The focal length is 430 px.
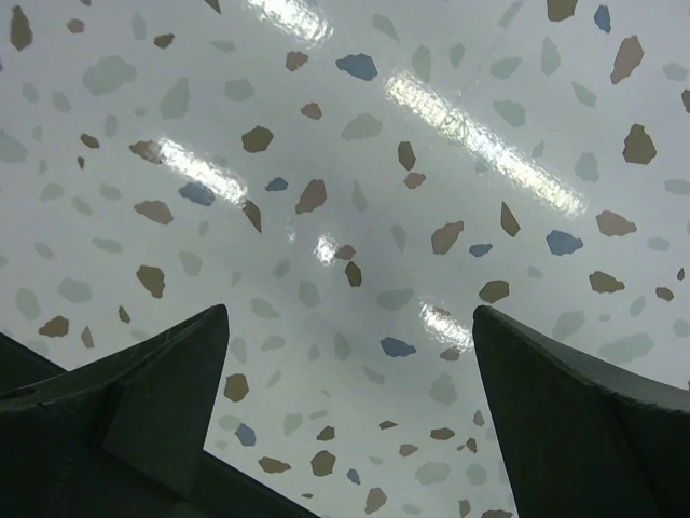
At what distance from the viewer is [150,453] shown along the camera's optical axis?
9.3 centimetres

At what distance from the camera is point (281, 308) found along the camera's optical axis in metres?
0.23

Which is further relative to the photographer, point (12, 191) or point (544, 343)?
point (12, 191)

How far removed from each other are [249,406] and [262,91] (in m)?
0.17

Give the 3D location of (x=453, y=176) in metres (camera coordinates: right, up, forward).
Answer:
(0.050, 0.044, 0.212)

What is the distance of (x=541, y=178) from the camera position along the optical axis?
0.21m

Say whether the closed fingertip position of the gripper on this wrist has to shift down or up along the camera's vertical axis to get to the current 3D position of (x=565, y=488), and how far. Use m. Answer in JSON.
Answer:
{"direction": "down", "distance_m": 0.027}

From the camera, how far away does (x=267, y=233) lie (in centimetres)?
22.4

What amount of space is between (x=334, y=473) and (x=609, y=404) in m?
0.22

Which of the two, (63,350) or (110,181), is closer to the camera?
(110,181)

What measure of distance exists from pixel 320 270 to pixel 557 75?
14.9cm

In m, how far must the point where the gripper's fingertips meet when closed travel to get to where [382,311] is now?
0.08

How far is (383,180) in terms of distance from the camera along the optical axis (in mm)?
214

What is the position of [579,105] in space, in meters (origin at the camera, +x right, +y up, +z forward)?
(0.108, 0.076, 0.200)

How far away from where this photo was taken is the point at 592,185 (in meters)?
0.21

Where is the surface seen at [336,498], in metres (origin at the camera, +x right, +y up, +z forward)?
(-0.010, -0.145, 0.263)

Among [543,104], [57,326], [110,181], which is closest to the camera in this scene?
[543,104]

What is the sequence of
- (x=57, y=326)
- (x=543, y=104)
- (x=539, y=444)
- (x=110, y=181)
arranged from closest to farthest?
(x=539, y=444) < (x=543, y=104) < (x=110, y=181) < (x=57, y=326)

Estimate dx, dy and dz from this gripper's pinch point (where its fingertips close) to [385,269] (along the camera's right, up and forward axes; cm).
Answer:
(1.8, 1.6, 7.6)

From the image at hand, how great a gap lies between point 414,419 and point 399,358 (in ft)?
0.13

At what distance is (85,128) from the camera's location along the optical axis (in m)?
0.22

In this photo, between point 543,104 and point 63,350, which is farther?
point 63,350

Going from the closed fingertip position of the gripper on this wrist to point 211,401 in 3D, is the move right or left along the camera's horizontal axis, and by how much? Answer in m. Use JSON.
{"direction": "left", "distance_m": 0.042}

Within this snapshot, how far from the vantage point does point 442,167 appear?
8.30 inches

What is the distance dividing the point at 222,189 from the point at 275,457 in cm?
16.2

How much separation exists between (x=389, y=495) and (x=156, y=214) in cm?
21.5

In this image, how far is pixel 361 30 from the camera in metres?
0.20
